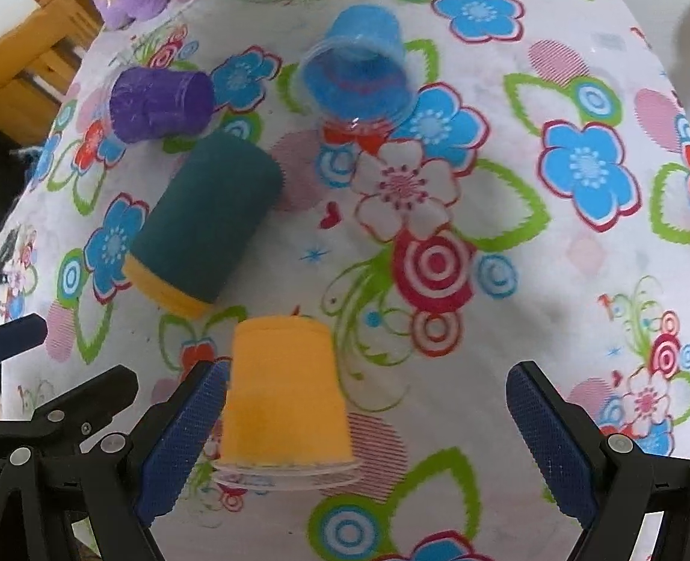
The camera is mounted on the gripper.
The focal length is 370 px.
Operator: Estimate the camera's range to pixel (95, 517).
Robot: 4.9 centimeters
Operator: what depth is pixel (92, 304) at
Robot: 27.0 centimeters
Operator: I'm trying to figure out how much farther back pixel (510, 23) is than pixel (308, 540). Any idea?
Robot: 4.6 centimeters
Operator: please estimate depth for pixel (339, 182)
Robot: 24.0 centimeters
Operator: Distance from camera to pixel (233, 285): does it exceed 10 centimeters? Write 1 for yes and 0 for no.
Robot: 1
